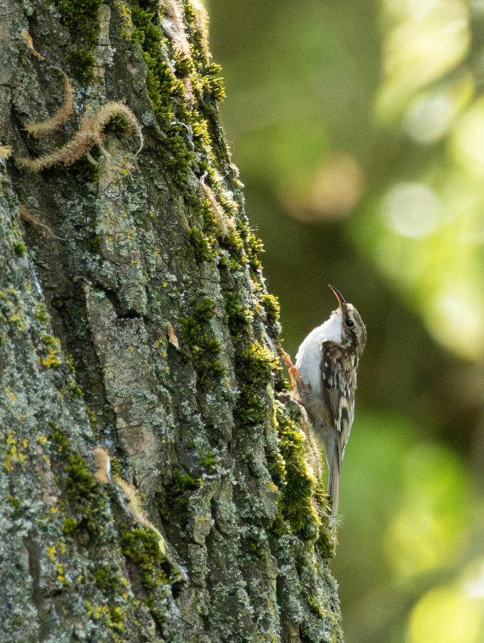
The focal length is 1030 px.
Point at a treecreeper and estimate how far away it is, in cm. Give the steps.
Position in the image: (329, 383)
Edges: (332, 285), (333, 515)
Span in the image = √((333 − 332)² + (515 − 285)²) = 230 px
Real span ≈ 12.3 cm
Distance = focal length × real span / span in the image = 1030 × 12.3 / 230 = 55.1 cm
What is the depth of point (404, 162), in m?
0.581
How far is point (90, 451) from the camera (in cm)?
31.1
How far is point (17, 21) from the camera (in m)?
0.324
